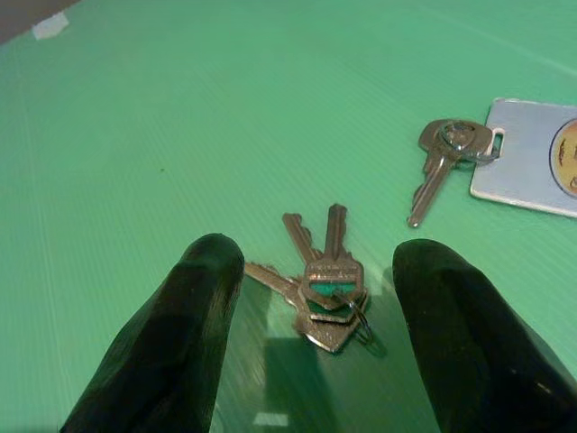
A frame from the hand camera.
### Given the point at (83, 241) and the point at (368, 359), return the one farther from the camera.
The point at (83, 241).

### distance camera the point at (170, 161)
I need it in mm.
202 millimeters.

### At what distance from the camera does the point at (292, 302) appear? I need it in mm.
137 millimeters.

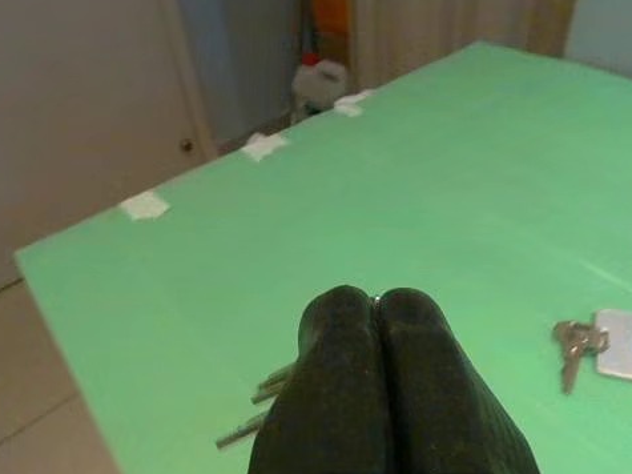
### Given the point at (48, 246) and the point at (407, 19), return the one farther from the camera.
The point at (407, 19).

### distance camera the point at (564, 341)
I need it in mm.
312 millimeters.

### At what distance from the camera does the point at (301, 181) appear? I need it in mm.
473 millimeters.

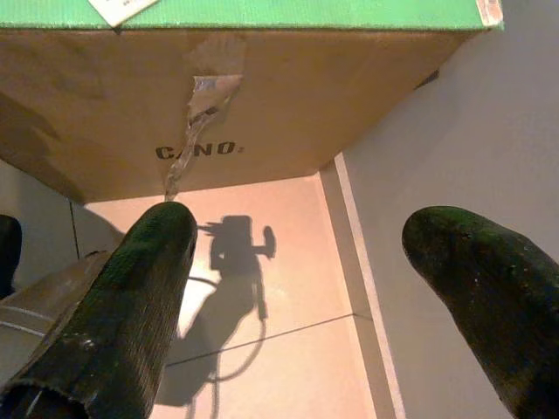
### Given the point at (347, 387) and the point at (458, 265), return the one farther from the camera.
The point at (347, 387).

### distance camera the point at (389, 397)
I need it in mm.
638 millimeters.

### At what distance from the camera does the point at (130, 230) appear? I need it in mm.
84 millimeters.

